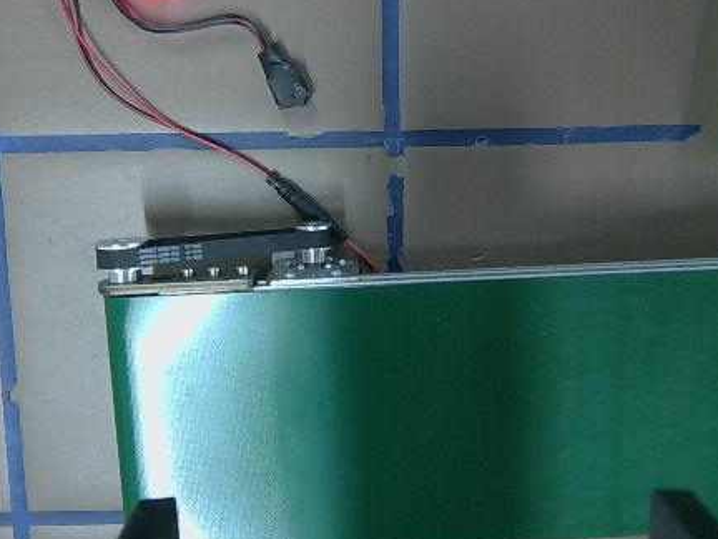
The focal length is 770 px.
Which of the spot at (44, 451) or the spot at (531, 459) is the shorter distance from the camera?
the spot at (531, 459)
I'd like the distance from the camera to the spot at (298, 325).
40.3 centimeters
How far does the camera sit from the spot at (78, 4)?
43.5 centimeters
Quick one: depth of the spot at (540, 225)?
47.1 centimeters
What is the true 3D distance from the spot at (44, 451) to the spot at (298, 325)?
20.8 centimeters
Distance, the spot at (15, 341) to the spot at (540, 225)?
33.1 centimeters
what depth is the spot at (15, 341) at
47.6 centimeters
